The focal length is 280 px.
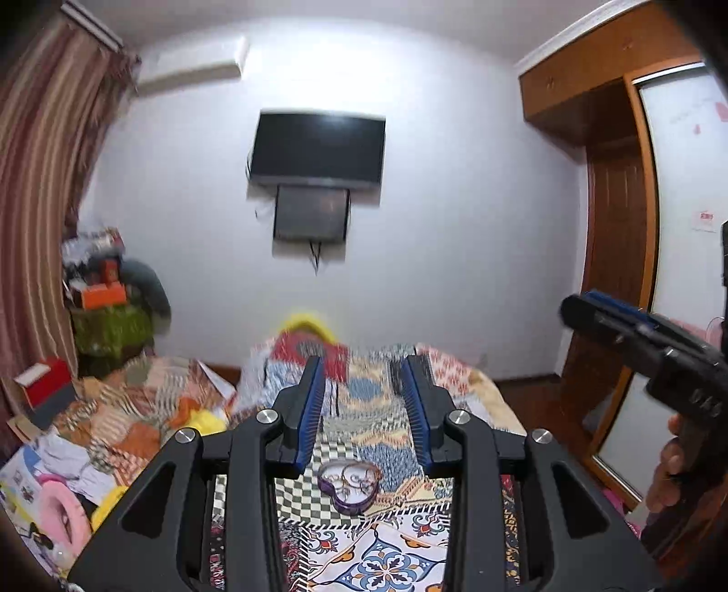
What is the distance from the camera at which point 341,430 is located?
561 mm

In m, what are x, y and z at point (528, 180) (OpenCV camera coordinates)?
(1.168, -0.807, 1.635)

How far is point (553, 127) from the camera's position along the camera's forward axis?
4.845 ft

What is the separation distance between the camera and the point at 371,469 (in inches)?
15.47

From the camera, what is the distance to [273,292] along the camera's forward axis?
5.109ft

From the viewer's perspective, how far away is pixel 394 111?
4.738 feet

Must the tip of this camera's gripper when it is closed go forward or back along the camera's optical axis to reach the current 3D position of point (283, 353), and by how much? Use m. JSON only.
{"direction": "forward", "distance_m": 0.681}

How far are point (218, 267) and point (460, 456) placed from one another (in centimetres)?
168.3

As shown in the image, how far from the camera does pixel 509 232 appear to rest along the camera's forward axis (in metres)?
1.684

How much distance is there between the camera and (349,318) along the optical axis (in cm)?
164.8

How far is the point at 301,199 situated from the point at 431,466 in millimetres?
1500

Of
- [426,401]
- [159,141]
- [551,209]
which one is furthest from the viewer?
[551,209]

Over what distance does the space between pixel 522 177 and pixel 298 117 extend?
5.013ft

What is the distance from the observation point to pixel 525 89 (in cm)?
143.3

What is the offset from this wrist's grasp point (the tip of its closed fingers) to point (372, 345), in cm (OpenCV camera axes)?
(5.1, 28.3, 157.2)

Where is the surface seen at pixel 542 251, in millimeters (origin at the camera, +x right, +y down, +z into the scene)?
(1312, -313, 1747)

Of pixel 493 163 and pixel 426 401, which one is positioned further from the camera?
pixel 493 163

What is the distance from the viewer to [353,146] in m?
1.396

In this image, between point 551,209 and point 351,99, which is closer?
point 351,99

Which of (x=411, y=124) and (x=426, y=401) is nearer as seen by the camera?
(x=426, y=401)

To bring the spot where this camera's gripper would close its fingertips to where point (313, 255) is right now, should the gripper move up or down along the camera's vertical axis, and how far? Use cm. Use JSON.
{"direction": "up", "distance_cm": 25.1}

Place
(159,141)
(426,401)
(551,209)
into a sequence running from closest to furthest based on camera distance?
(426,401), (159,141), (551,209)

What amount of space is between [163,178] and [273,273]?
3.245 feet

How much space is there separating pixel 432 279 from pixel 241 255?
3.743ft

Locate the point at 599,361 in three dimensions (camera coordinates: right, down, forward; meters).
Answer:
(1.695, 0.490, 1.447)

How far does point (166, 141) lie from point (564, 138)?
9.641 feet

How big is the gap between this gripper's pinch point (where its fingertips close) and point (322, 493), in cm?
37.1
